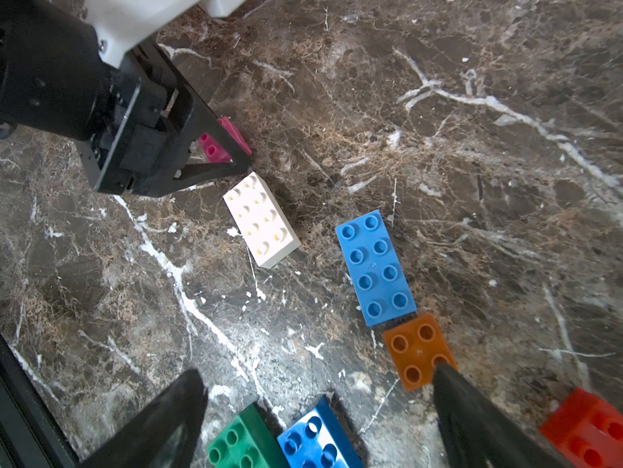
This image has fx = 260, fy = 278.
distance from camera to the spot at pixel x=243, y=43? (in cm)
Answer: Looks like 26.5cm.
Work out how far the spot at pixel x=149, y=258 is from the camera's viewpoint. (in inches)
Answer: Around 9.6in.
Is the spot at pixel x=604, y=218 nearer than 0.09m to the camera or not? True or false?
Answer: false
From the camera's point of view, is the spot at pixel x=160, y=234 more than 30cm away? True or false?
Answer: false
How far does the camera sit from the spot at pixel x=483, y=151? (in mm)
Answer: I'd estimate 180mm.
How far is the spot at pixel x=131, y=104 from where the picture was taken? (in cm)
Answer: 12.9cm from the camera.
